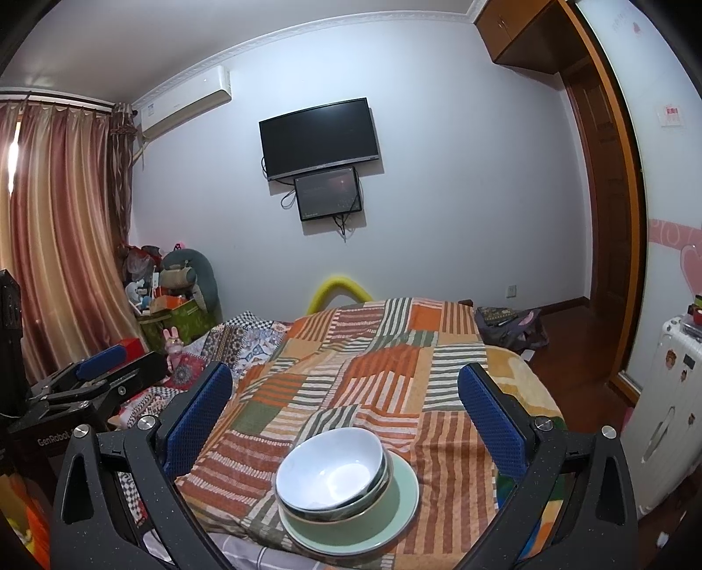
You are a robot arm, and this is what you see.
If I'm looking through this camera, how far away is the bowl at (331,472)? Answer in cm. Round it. 30
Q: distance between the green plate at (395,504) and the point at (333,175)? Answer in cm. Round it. 161
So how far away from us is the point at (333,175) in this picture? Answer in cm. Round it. 154
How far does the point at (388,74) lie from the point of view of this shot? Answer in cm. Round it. 137
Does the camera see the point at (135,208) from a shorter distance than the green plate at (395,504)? no
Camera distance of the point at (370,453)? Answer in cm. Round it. 29
